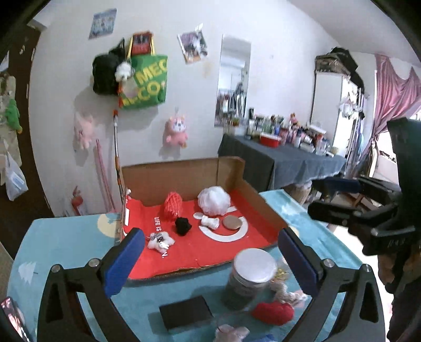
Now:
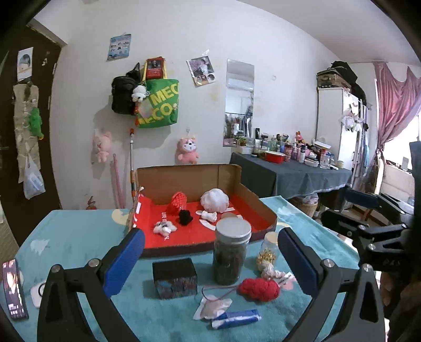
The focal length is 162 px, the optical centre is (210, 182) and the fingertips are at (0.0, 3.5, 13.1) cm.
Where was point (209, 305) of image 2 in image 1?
[225, 337]
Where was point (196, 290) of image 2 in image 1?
[209, 322]
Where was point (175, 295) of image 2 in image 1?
[187, 328]
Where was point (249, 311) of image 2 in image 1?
[265, 337]
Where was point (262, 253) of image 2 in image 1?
[275, 272]
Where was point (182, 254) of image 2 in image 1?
[184, 276]
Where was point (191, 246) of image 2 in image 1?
[195, 269]
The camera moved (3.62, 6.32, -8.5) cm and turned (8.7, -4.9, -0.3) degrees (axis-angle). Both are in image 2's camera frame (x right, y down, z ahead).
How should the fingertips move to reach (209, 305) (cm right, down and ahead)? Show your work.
Match in image 1: (225, 337)
Lens distortion: too large to triangulate
Estimated depth ≈ 20.6 cm
Right of the camera ≈ -0.3 cm
Down from the camera ≈ 19.8 cm
Offset = (right, down, depth) − fingertips = (-0.3, 19.8, 20.6) − (0.0, 3.5, 13.1) = (-0.3, 16.3, 7.5) cm
Would the fingertips close on that exact spot? no
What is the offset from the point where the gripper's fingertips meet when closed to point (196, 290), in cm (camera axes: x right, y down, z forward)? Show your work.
Match in image 1: (209, 322)
Lens distortion: too large to triangulate
Estimated depth ≈ 23.5 cm
Right of the camera ≈ -2.5 cm
Down from the camera ≈ 18.7 cm
Offset = (right, down, depth) − fingertips = (-2.5, 18.7, 23.5) − (0.0, 3.5, 13.1) = (-2.5, 15.2, 10.4) cm
Would the fingertips close on that exact spot? no
